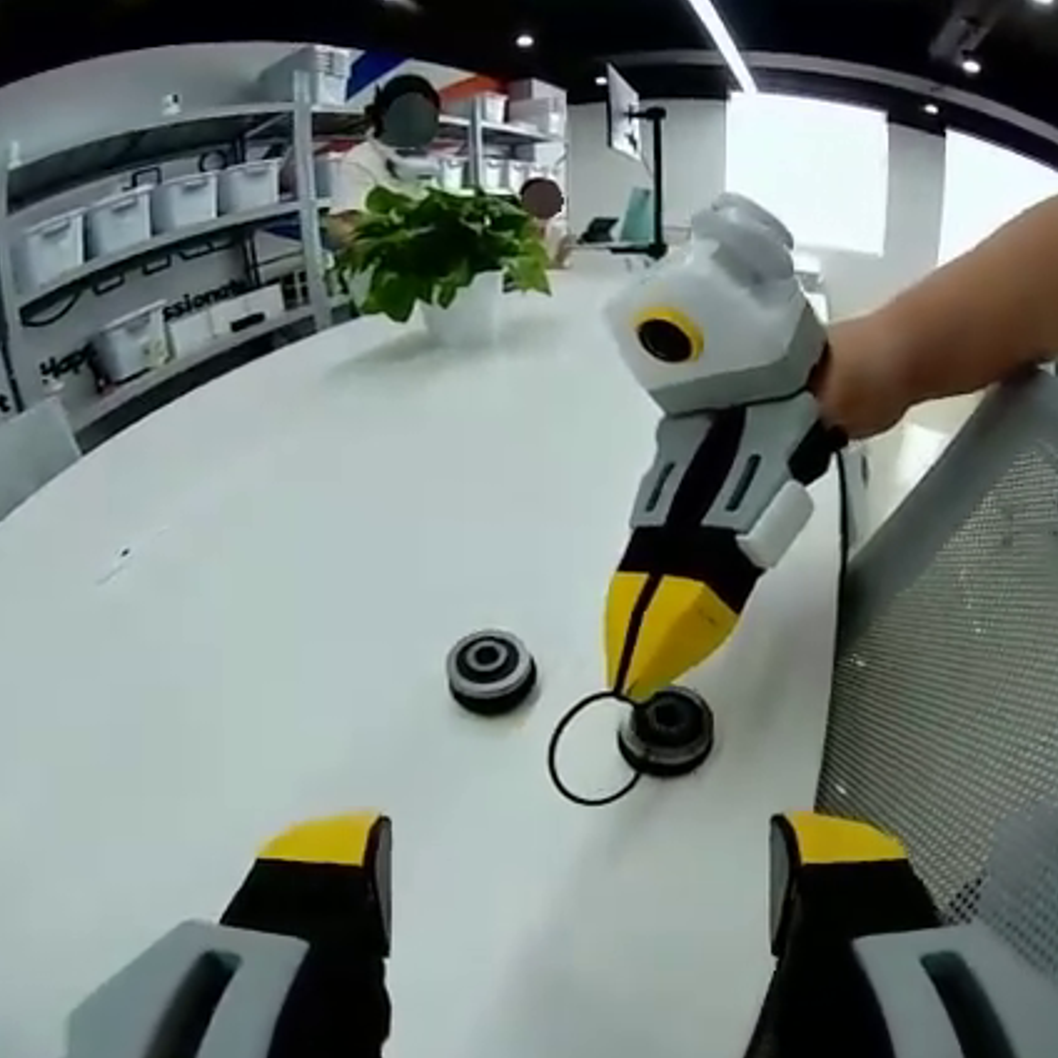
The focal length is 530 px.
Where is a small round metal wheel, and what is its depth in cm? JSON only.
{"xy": [490, 664], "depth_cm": 24.5}
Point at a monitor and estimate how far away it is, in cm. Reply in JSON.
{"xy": [627, 135], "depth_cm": 153.4}
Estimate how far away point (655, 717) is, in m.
0.227
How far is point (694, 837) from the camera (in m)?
0.199
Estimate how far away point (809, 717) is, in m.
0.246
